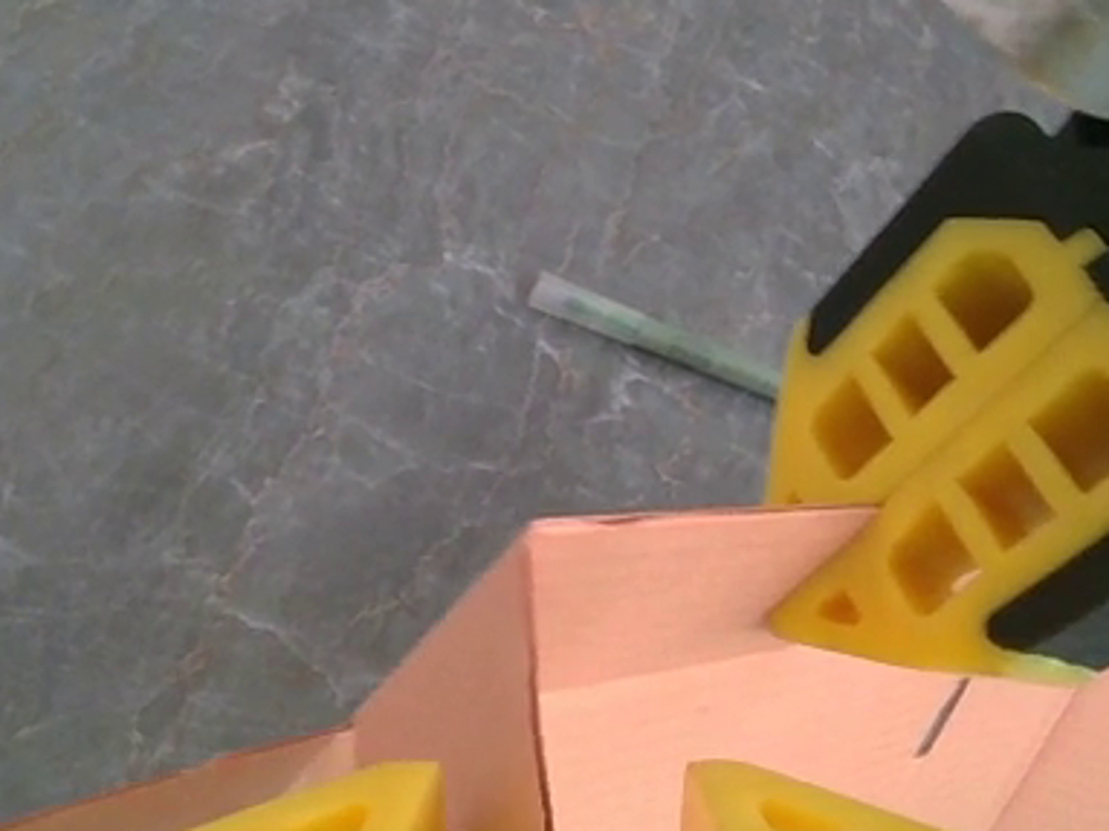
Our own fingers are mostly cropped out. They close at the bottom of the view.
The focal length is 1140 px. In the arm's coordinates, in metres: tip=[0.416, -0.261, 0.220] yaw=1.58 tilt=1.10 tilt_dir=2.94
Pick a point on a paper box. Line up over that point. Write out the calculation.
Paper box: at (609, 661)
Where the gripper would land: (562, 812)
Gap right in the image ≈ 0.018 m
Gap up in the image ≈ 0.027 m
Image right, in the arm's axes = (cos(yaw), sin(yaw)) = (cos(1.58), sin(1.58)) = (-0.009, 1.000)
Image up, in the arm's axes = (-sin(yaw), cos(yaw)) = (-1.000, -0.009)
Move = gap right × image right + gap up × image up = 0.018 × (-0.009, 1.000) + 0.027 × (-1.000, -0.009) = (-0.027, 0.018) m
Goal = tip + move = (0.416, -0.261) + (-0.027, 0.018) = (0.389, -0.243) m
Distance to move = √((-0.027)² + 0.018²) = 0.032 m
Lined up before moving (within 0.02 m)? 0.032 ≥ 0.02, so no
